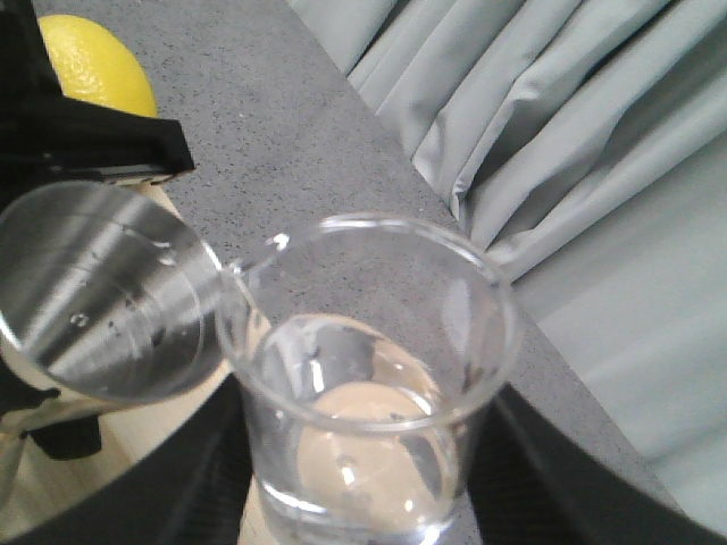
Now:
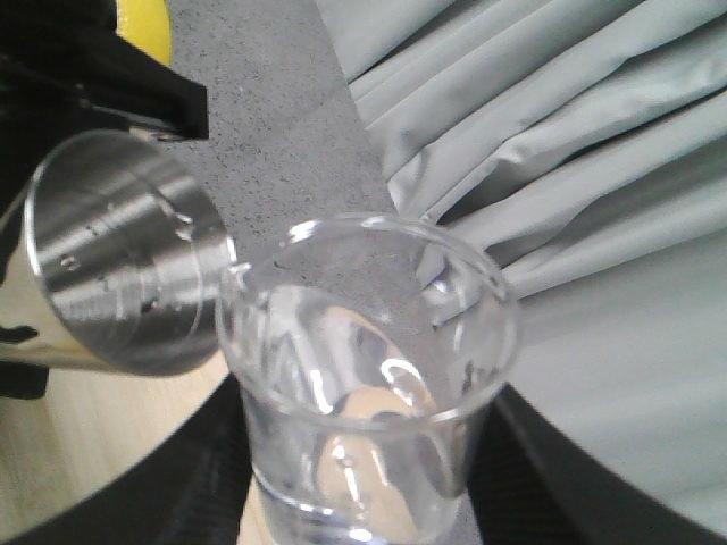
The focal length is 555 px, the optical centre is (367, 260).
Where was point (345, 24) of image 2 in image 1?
[327, 19]
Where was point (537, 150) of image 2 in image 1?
[551, 79]
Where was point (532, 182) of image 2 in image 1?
[555, 113]
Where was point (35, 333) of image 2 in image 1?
moved
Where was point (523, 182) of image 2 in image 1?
[546, 116]
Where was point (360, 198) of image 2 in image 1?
[388, 183]
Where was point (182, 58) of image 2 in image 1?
[177, 104]
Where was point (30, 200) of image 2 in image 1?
moved
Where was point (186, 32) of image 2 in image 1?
[175, 78]
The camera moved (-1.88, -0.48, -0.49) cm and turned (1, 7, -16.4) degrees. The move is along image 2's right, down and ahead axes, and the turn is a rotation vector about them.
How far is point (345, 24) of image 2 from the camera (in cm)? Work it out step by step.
In image 1: (327, 19)
Lens distortion: small
Corrected for the turn = (327, 19) rotated by (-1, -7, 16.4) degrees = (328, 17)
Shift in x = 328 − 345 = -17 px
Pixels from centre = 328 − 367 = -39 px
Depth = (focal length × move right − pixels from centre × move ahead) ÷ shift = (555 × (-1.88) − (-39) × (-0.49)) ÷ (-17) = (-1043.4 − 19.11) ÷ (-17) = -1062.51 ÷ (-17) = 62.5 cm
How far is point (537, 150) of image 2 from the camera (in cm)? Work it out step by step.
In image 1: (551, 79)
Lens distortion: small
Corrected for the turn = (551, 79) rotated by (-1, -7, 16.4) degrees = (518, 143)
Shift in x = 518 − 537 = -19 px
Pixels from centre = 518 − 367 = 151 px
Depth = (focal length × move right − pixels from centre × move ahead) ÷ shift = (555 × (-1.88) − 151 × (-0.49)) ÷ (-19) = (-1043.4 − (-73.99)) ÷ (-19) = -969.41 ÷ (-19) = 51.0 cm
